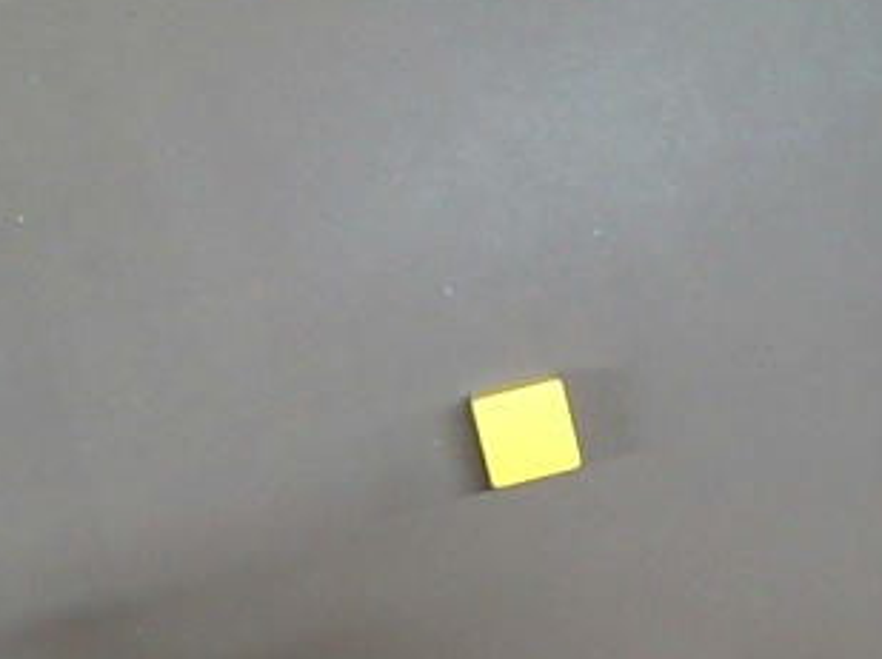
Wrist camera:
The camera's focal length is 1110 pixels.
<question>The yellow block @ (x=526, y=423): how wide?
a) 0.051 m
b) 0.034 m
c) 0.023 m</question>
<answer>a)</answer>
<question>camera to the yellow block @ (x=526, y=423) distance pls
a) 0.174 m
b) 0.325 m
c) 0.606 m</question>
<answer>c)</answer>
